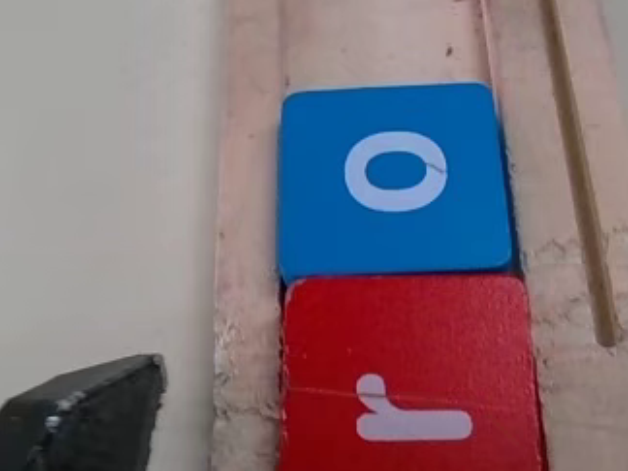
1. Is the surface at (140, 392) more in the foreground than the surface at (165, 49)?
Yes
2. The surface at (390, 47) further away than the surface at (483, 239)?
Yes
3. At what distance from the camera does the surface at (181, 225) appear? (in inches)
Roughly 4.4 inches
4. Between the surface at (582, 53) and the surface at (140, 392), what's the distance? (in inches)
Roughly 3.2 inches
